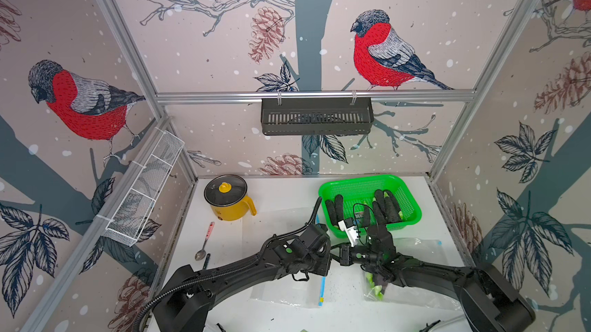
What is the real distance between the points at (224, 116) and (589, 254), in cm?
116.8
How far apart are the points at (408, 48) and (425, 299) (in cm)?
84.9
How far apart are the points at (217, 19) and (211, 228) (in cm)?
74.2
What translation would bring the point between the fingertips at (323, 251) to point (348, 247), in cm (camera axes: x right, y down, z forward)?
6.7, -3.0, -8.6
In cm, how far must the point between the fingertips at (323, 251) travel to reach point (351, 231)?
11.9
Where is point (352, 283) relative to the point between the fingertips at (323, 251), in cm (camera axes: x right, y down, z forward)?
10.9, 12.5, 4.9
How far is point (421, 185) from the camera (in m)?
1.24
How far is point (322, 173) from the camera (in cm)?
127.5
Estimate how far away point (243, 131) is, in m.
1.08
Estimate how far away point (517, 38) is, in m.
0.78
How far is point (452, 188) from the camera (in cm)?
111.3
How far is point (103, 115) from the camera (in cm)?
73.5
